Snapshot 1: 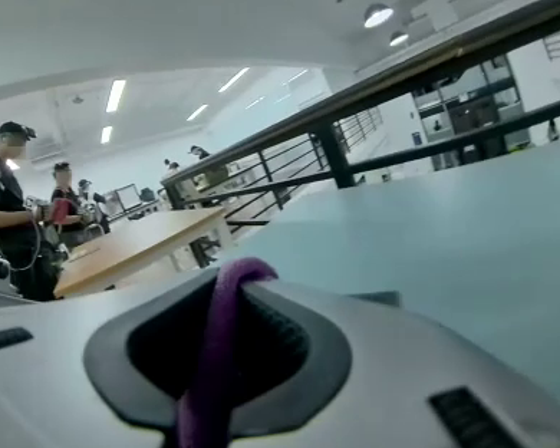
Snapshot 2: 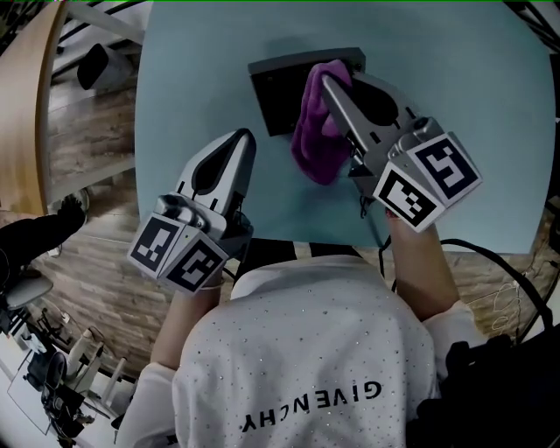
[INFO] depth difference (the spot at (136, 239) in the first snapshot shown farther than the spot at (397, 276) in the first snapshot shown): 28 in
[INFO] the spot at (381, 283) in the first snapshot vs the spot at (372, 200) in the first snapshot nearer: the spot at (381, 283) in the first snapshot
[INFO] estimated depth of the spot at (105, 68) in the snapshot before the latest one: 44 in
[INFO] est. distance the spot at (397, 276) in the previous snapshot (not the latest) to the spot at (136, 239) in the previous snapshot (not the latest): 44 in
